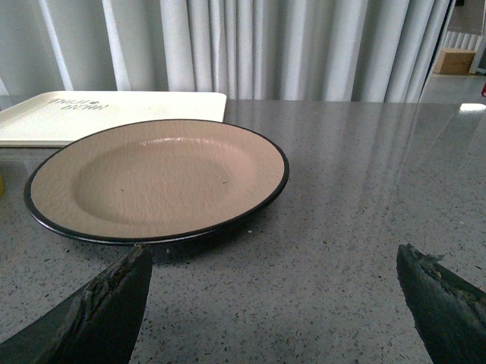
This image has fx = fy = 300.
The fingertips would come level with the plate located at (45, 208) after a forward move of 10.3 cm.
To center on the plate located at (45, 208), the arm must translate left.
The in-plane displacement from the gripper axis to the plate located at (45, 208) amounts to 15.1 cm left and 5.3 cm down.
